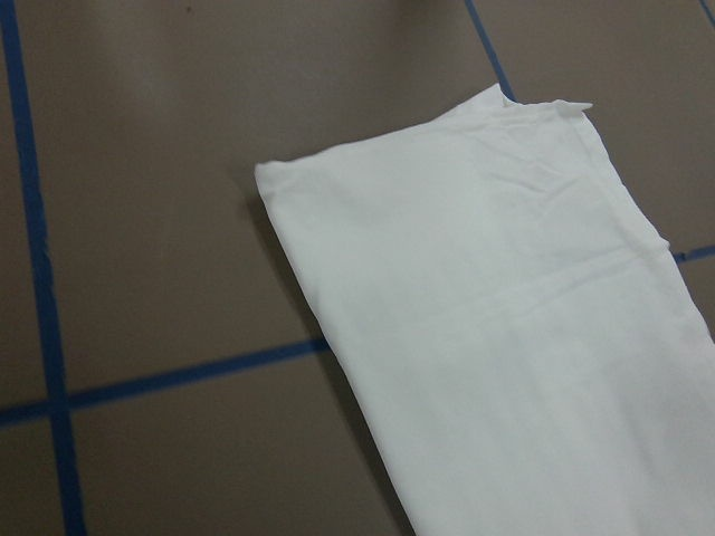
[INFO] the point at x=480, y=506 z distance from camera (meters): 0.328
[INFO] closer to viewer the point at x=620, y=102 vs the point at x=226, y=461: point at x=226, y=461
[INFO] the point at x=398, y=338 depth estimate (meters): 0.353
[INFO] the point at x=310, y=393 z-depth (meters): 0.322
